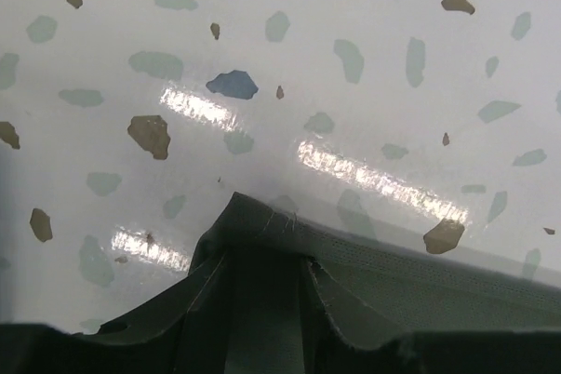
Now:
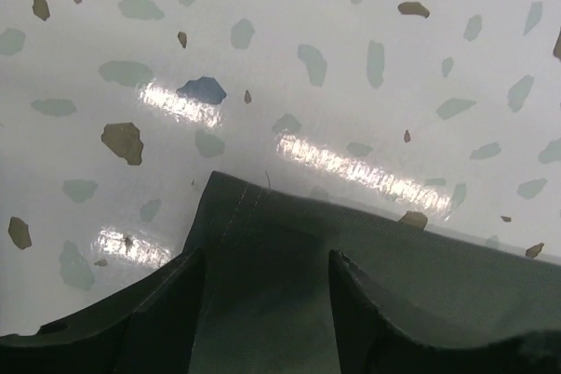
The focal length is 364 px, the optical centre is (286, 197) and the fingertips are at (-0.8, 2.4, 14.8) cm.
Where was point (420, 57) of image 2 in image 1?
[463, 55]
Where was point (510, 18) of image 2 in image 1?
out of view
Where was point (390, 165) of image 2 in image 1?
[426, 169]
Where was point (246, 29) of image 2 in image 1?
[281, 21]
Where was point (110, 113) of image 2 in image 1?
[138, 105]
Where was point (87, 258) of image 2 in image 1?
[108, 254]
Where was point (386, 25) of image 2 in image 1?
[428, 21]
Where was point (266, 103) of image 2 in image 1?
[299, 100]
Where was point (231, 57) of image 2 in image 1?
[264, 50]
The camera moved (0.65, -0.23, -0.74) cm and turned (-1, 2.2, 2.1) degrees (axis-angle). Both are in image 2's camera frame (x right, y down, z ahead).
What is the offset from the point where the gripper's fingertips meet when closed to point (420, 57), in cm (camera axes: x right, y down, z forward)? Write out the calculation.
Match in image 1: (463, 55)
Lens distortion: small
Corrected for the turn = (463, 55) rotated by (1, -2.2, -2.1) degrees = (442, 44)
Parallax in x = 442 - 420 = 22 px
Pixels from centre = 442 - 286 = 156 px
Depth = (focal length · move right - pixels from centre · move ahead) / parallax = (364 · 0.65 - 156 · (-0.74)) / 22 = (236.6 - (-115.44)) / 22 = 352.04 / 22 = 16.0 cm
Right of the camera = (x - centre x) · depth / focal length = (420 - 286) · 16.0 / 364 = 5.9 cm
Down from the camera = (y - centre y) · depth / focal length = (57 - 197) · 16.0 / 364 = -6.2 cm
Offset = (right, down, depth) - fingertips = (5.9, -6.2, 16.0) - (-0.8, 2.4, 14.8) = (6.7, -8.6, 1.2) cm
Would closing now pinch that exact spot? no
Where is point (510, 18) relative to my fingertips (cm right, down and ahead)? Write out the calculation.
Match in image 1: out of view, so can't triangulate
Depth by eye ≈ 15.9 cm
Right of the camera ≈ 9.9 cm
Down from the camera ≈ -8.0 cm
Offset = (right, down, depth) - fingertips = (9.9, -8.0, 15.9) - (-0.8, 2.4, 14.8) = (10.7, -10.4, 1.1) cm
Would closing now pinch that exact spot? no
